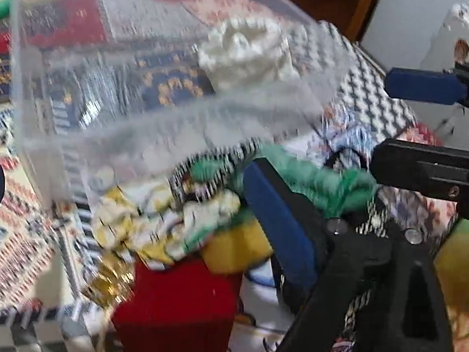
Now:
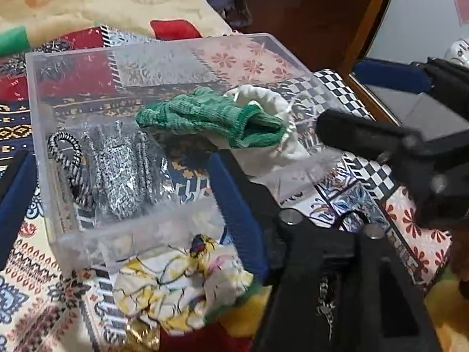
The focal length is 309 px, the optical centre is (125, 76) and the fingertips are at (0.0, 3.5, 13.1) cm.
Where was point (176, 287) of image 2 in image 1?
[156, 215]
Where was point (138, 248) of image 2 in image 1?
[120, 179]
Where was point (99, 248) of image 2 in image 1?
[81, 179]
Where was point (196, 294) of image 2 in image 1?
[176, 219]
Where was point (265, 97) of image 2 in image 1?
[255, 26]
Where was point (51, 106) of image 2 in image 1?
[39, 50]
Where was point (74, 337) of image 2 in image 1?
[51, 275]
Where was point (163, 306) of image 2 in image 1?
[141, 234]
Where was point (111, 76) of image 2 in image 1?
[103, 30]
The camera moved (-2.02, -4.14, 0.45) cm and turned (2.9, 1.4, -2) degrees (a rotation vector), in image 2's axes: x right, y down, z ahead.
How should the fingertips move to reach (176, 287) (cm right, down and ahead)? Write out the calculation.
Same point in image 1: (156, 215)
Lens distortion: too large to triangulate
Estimated depth ≈ 15.8 cm
Right of the camera ≈ 3.2 cm
Down from the camera ≈ 13.2 cm
From the fingertips = (right, down, depth) - fingertips = (3.2, 13.2, 15.8) - (0.0, 3.5, 13.1) = (3.2, 9.7, 2.7) cm
Would closing now pinch that exact spot? no
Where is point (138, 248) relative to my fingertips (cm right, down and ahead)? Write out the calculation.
Same point in image 1: (120, 179)
Lens distortion: too large to triangulate
Estimated depth ≈ 17.6 cm
Right of the camera ≈ 0.9 cm
Down from the camera ≈ 11.1 cm
From the fingertips = (right, down, depth) - fingertips = (0.9, 11.1, 17.6) - (0.0, 3.5, 13.1) = (0.9, 7.6, 4.5) cm
Would closing now pinch that exact spot? no
